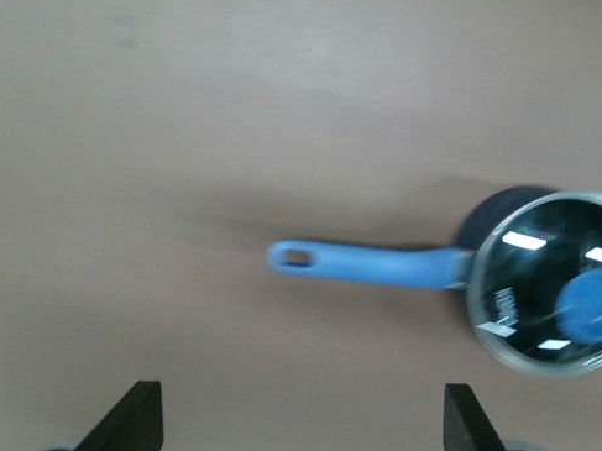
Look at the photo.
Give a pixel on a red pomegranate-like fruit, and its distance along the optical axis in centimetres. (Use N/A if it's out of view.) N/A
Could you check if the point at (89,146) is closer to the camera than 20 cm? Answer yes or no. No
Which one is closer up, the point at (284,59) or the pot located at (566,282)? (Use N/A if it's out of view.) The pot located at (566,282)
If I'm looking through this camera, how far away is the point at (438,72) (centimetres)? 45.5 cm
